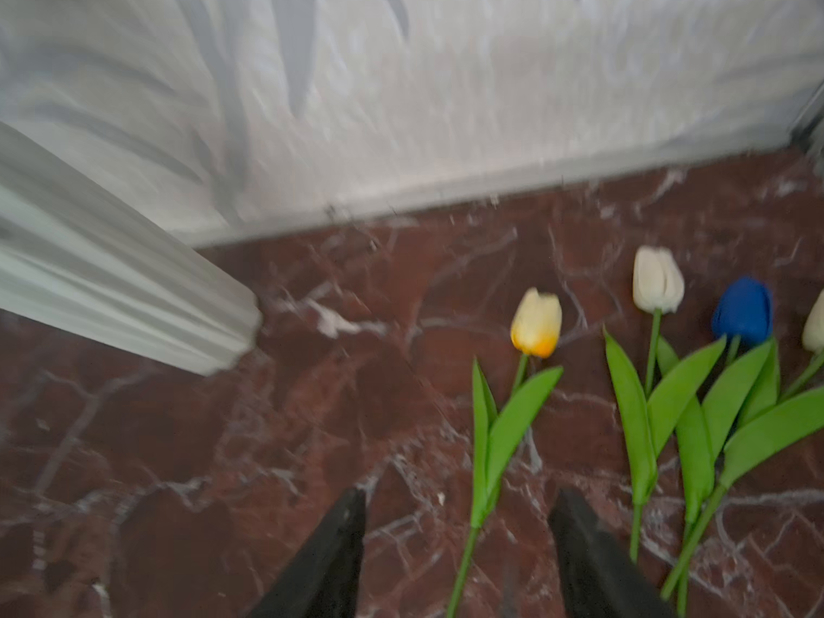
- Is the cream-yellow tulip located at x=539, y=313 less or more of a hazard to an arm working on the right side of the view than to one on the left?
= more
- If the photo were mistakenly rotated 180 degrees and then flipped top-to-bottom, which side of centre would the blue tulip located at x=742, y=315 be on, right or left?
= left
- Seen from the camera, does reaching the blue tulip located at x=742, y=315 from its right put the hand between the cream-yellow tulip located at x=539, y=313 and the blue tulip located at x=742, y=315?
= no
